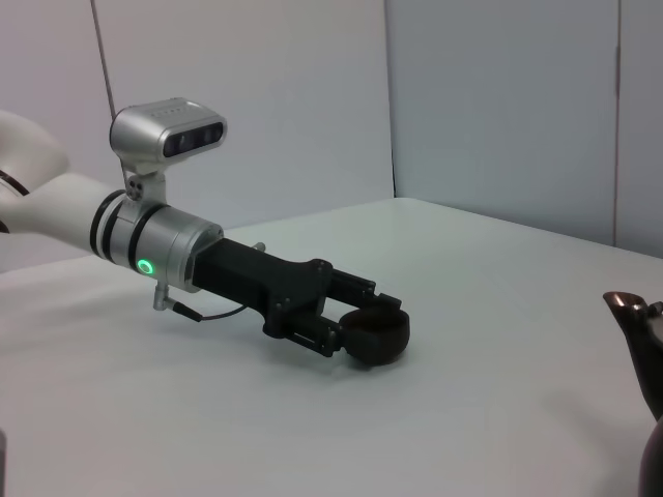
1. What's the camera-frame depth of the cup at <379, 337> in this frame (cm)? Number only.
42.4
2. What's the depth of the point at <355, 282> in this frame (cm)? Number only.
48.4
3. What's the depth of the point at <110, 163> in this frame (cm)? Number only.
78.1
